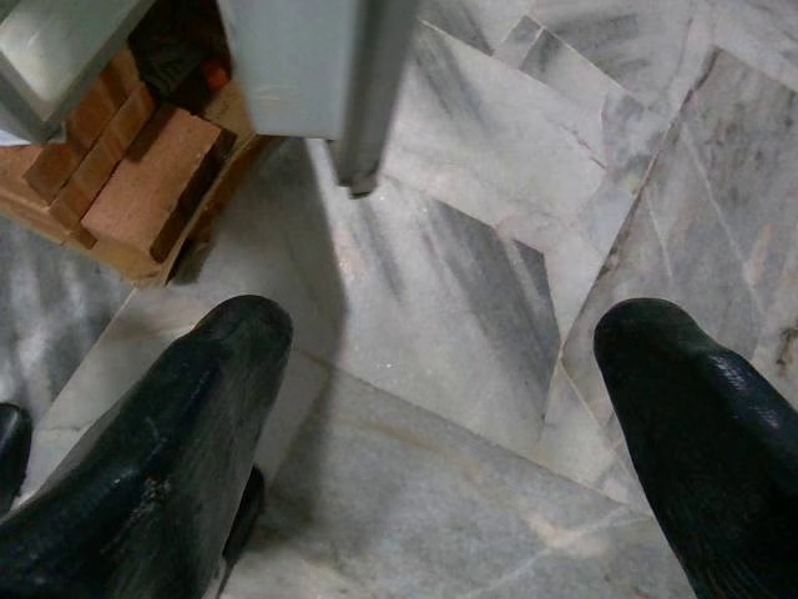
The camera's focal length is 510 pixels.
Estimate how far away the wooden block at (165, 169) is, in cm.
70.0
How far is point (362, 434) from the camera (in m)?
0.71
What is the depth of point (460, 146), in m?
0.87
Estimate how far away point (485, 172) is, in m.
0.86
